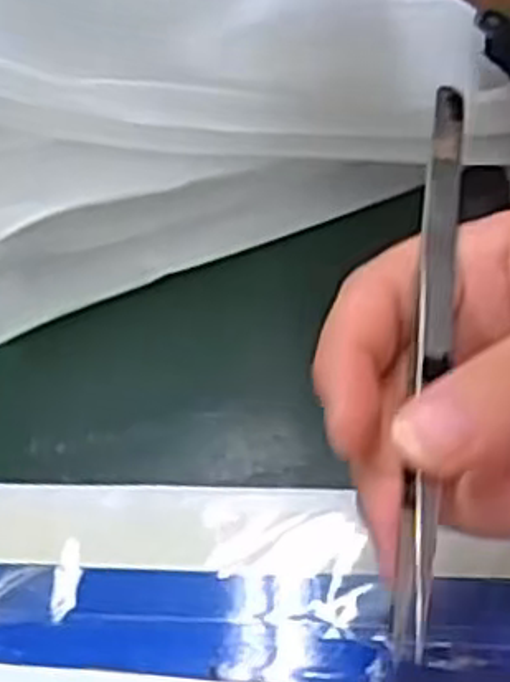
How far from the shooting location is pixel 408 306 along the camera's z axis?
0.239 m

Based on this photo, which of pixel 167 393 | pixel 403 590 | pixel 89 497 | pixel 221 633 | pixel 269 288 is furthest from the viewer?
pixel 269 288

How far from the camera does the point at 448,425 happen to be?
0.697 feet

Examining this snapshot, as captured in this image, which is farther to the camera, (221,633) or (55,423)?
(55,423)

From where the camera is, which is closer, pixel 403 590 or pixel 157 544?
pixel 403 590

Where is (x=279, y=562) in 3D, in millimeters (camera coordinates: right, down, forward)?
(7, 64, 299)

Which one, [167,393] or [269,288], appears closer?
[167,393]

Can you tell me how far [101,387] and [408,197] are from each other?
0.149 meters

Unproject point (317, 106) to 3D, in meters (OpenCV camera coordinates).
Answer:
(0.022, -0.082, 0.391)

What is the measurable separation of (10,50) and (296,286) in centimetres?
12.8

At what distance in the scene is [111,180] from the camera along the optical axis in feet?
1.266

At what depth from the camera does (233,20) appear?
1.511 feet

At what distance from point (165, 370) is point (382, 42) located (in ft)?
0.552

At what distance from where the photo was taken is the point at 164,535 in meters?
0.310

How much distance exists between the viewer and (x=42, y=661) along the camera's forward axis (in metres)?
0.280

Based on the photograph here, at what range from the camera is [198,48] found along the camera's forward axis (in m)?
0.437

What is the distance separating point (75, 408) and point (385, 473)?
0.518ft

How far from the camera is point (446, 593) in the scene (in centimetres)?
28.4

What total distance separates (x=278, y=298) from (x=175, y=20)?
0.135 metres

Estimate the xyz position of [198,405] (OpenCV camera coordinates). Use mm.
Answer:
(-19, 22, 354)

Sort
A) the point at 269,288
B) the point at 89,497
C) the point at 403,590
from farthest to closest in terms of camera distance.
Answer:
1. the point at 269,288
2. the point at 89,497
3. the point at 403,590

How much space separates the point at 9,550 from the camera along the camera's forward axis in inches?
12.20

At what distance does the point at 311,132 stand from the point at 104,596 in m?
0.182
